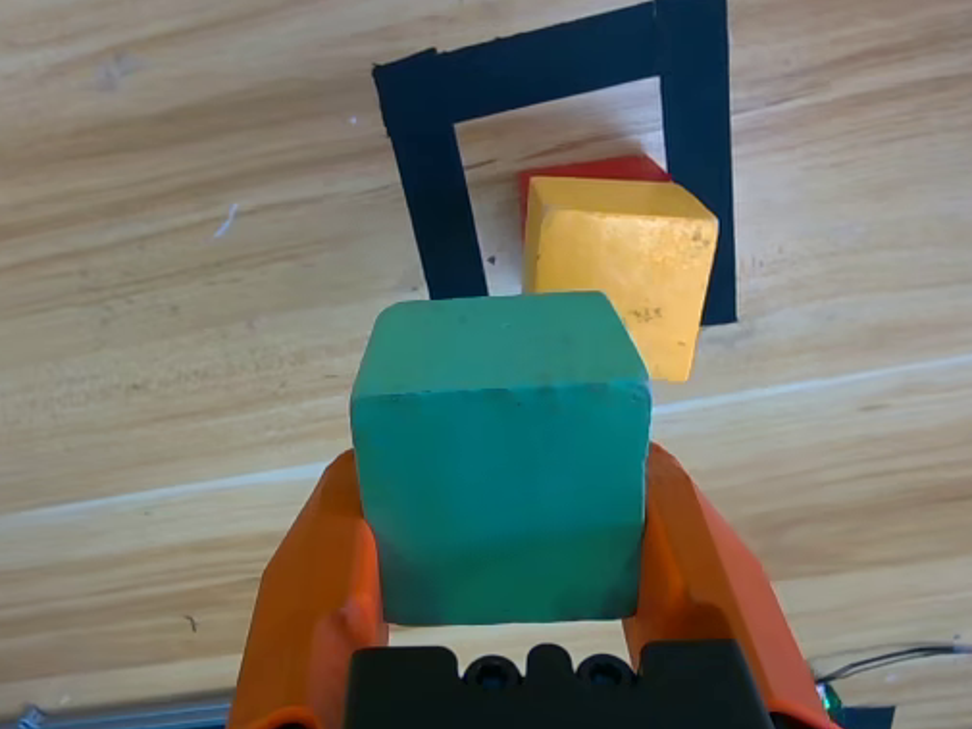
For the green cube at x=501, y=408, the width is 39 mm.
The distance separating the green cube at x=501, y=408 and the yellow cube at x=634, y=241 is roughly 84 mm.
